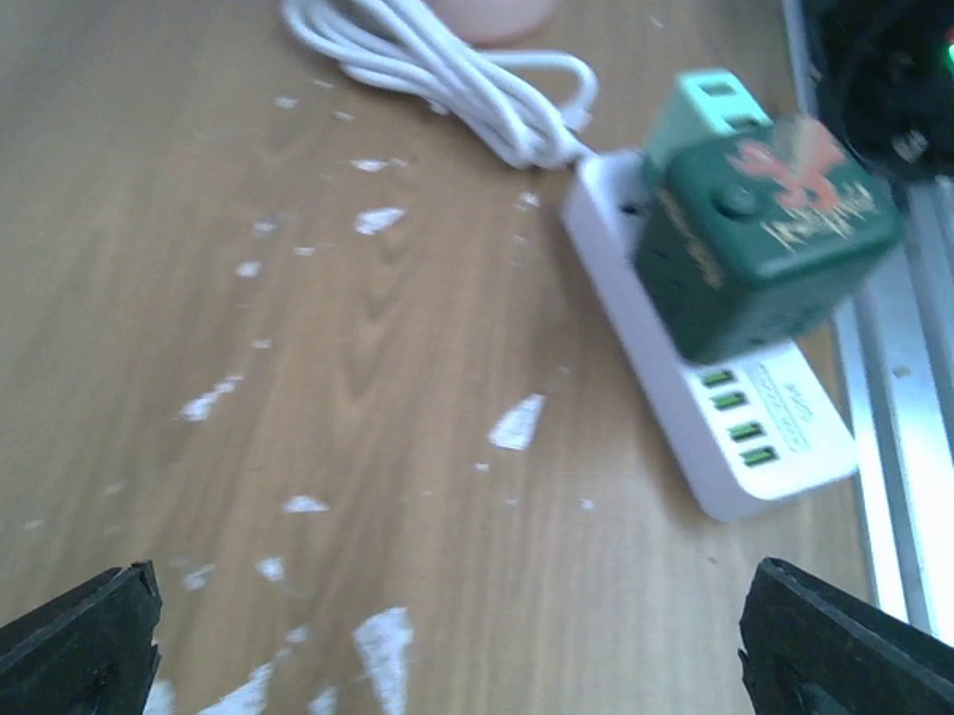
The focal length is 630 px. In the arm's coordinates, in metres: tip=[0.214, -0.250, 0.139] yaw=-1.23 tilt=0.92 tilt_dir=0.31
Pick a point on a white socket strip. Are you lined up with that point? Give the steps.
White socket strip: pixel (779, 444)
Where the gripper would land, going straight down: (432, 656)
Gap right in the image ≈ 0.121 m
Gap up in the image ≈ 0.065 m
Image right, in the arm's axes = (cos(yaw), sin(yaw)) = (cos(-1.23), sin(-1.23)) = (0.334, -0.942)
Image up, in the arm's axes = (-sin(yaw), cos(yaw)) = (0.942, 0.334)
Move = gap right * image right + gap up * image up = 0.121 * (0.334, -0.942) + 0.065 * (0.942, 0.334) = (0.102, -0.092) m
Goal = tip + move = (0.214, -0.250) + (0.102, -0.092) = (0.316, -0.342) m
Length of the move = sqrt(0.102^2 + (-0.092)^2) = 0.137 m
Lined up (within 0.02 m)? 0.137 >= 0.02, so no
